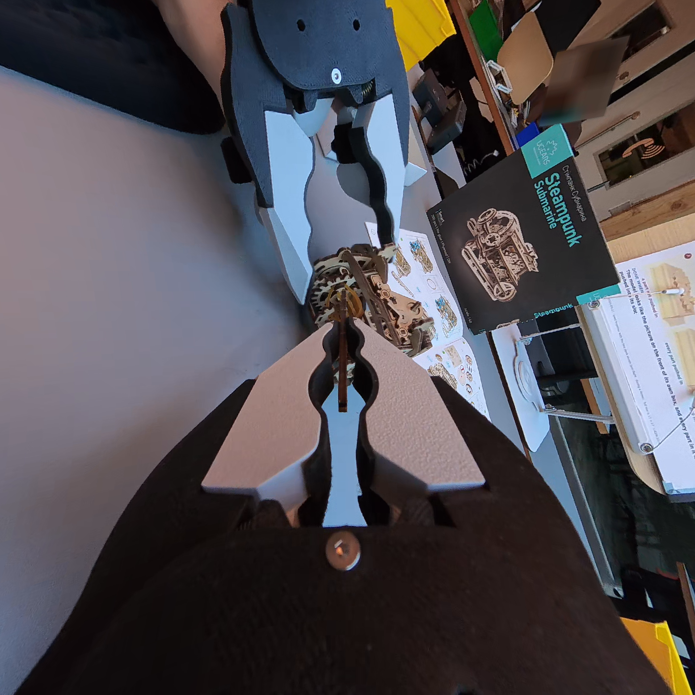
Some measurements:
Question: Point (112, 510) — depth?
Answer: Approx. 0.122 m

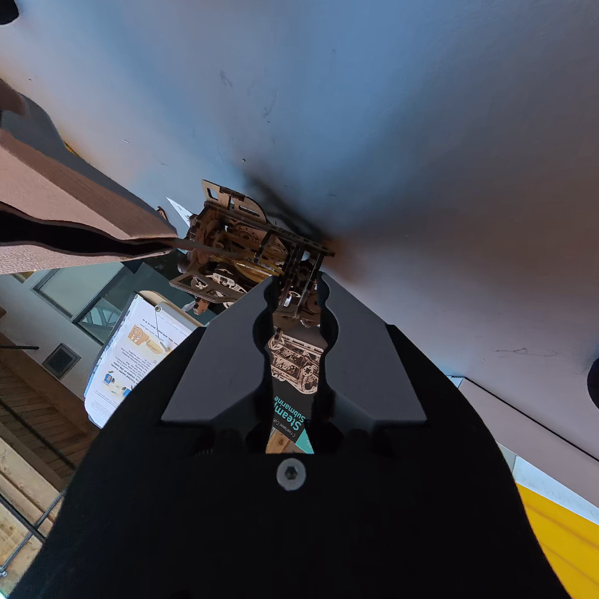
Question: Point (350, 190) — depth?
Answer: Approx. 0.112 m

